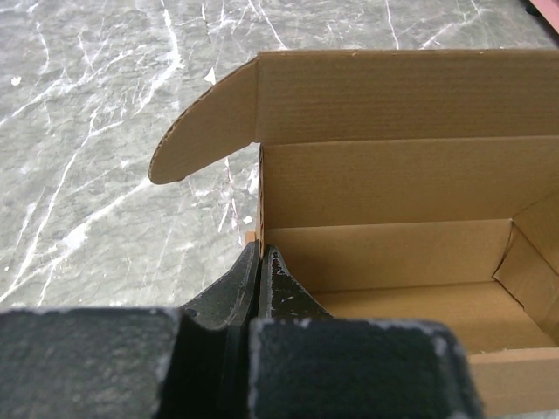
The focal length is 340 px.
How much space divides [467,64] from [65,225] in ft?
0.853

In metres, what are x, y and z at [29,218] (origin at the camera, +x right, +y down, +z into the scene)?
(-0.180, 0.005, 0.245)

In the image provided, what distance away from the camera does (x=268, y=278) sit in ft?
0.334

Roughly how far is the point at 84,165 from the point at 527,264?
32.4 cm

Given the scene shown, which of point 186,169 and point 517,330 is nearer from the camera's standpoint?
point 186,169

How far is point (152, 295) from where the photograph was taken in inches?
8.81

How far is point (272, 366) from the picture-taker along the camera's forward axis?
3.1 cm

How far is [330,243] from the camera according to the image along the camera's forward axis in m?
0.212

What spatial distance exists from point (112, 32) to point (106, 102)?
10.4 cm

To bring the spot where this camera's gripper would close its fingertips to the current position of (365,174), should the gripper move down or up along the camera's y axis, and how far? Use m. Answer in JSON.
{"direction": "up", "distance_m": 0.036}

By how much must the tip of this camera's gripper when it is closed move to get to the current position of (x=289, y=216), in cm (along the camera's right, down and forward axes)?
(1.2, -1.5, 4.6)

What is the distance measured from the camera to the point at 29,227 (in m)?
0.241

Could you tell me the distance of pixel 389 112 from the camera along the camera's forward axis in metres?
0.122

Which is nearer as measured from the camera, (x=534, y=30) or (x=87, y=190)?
(x=87, y=190)

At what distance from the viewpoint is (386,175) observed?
166mm

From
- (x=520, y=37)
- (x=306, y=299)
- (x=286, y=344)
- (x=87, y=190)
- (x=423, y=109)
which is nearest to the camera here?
(x=286, y=344)

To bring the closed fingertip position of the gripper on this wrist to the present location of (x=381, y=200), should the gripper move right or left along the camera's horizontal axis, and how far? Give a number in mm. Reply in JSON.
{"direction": "right", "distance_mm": 62}

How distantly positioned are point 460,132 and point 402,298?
126 millimetres

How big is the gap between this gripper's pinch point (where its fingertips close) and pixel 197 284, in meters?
0.099

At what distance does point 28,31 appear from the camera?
1.136 ft

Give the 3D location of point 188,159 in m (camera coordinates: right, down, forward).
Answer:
(-0.032, -0.019, 0.121)

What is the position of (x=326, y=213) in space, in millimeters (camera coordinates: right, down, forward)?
(27, 1, 194)

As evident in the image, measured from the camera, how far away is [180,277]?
231 millimetres

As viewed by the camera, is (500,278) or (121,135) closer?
(500,278)

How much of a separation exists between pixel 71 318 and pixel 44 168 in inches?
11.33

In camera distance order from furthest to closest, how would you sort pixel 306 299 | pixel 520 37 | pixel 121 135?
pixel 520 37 → pixel 121 135 → pixel 306 299

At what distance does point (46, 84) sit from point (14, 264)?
17.9 cm
